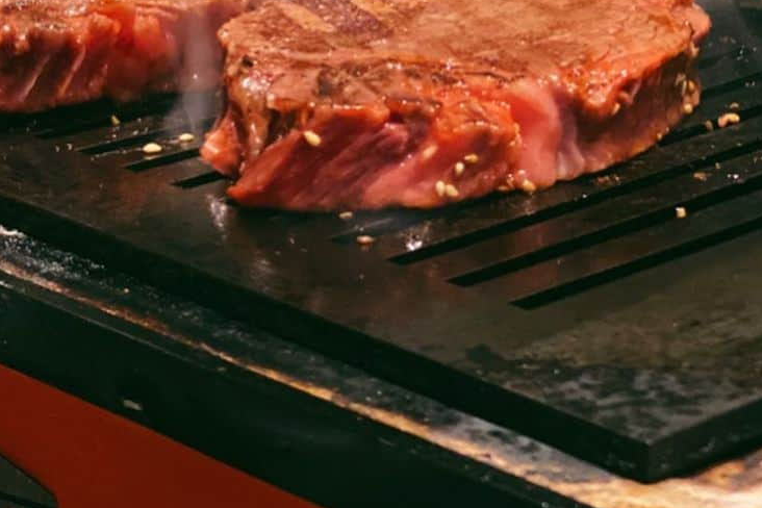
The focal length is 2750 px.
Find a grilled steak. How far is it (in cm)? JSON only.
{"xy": [455, 75], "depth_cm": 58.7}
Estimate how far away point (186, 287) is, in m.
0.568
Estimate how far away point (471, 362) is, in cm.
54.2
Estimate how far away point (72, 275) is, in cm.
57.8
